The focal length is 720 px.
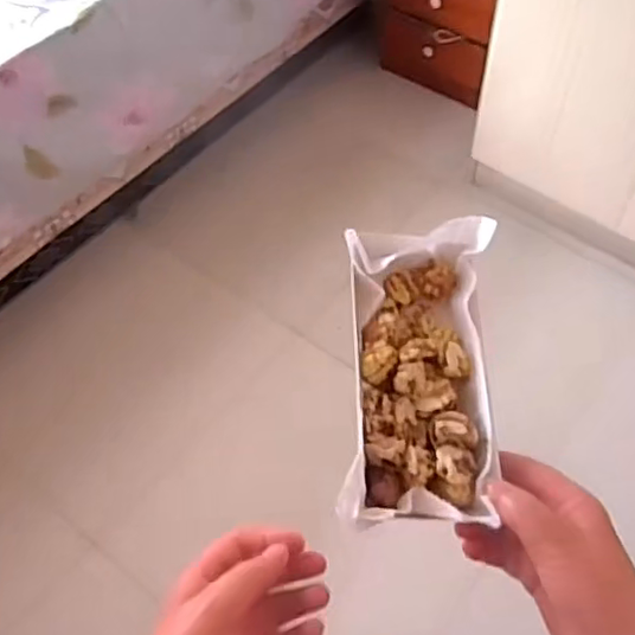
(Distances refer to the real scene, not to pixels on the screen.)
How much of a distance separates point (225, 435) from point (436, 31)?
110.8cm

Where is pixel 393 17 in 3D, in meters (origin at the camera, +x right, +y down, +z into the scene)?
(0.194, -0.762, 1.769)

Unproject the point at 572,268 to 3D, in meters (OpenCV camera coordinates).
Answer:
(0.622, -0.121, 1.719)

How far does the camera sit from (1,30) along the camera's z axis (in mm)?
1186

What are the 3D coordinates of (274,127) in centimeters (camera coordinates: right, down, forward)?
(-11.0, -48.9, 181.3)

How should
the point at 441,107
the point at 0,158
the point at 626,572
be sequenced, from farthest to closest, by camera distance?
the point at 441,107 → the point at 0,158 → the point at 626,572

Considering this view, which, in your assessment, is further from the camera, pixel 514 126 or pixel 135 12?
pixel 514 126

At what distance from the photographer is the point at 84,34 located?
124.1cm

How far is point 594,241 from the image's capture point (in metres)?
1.638

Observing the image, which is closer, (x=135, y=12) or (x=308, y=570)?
(x=308, y=570)

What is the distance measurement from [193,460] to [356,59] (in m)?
1.154

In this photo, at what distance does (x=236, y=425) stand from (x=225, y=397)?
59 mm

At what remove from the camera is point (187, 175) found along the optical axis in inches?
70.98

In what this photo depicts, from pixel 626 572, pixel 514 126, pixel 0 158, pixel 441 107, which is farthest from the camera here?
pixel 441 107

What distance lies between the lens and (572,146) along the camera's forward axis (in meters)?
1.516

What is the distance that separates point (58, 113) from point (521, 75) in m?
0.926

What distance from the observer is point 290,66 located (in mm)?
1909

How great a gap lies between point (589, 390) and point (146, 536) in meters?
1.093

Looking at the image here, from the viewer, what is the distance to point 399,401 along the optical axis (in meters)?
0.445

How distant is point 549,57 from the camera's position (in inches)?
55.00

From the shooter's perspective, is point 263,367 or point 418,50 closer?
point 263,367

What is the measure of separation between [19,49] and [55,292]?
0.602 m

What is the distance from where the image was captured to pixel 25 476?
1429 mm
